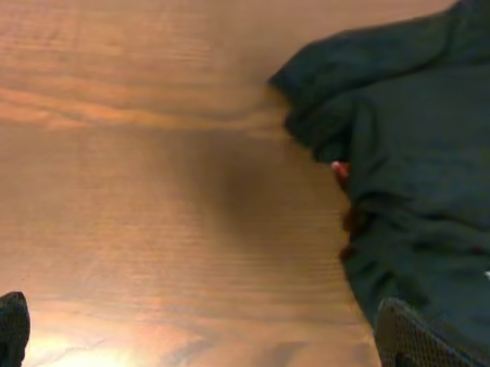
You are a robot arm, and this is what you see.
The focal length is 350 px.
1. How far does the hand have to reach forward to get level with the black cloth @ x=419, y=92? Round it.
Still 24 centimeters.
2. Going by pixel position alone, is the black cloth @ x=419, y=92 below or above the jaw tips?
The black cloth @ x=419, y=92 appears above the jaw tips in the 2D image.
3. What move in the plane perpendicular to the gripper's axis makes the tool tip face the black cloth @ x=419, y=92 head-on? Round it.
19 centimeters to the right and 3 centimeters up, roughly.
